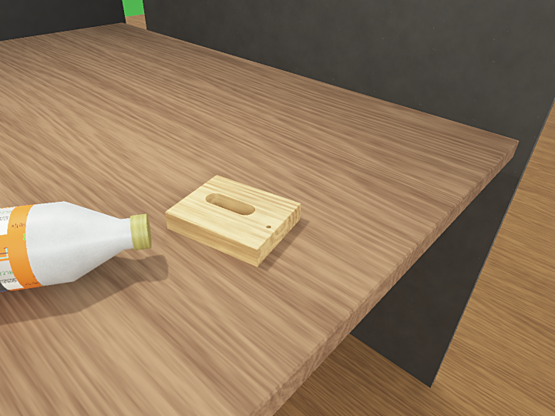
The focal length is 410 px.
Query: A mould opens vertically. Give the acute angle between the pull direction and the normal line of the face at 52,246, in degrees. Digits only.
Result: 57
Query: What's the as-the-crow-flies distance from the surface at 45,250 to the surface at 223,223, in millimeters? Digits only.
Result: 147
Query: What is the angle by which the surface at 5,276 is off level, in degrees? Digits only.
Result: 89
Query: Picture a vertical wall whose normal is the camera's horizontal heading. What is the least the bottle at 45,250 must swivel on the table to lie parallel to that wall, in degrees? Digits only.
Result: 14
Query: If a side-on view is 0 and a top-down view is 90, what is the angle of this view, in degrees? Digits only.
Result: 35
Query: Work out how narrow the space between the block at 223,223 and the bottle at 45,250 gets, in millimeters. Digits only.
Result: 32
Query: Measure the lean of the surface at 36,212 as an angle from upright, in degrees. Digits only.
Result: 89
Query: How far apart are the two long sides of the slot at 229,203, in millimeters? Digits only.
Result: 19
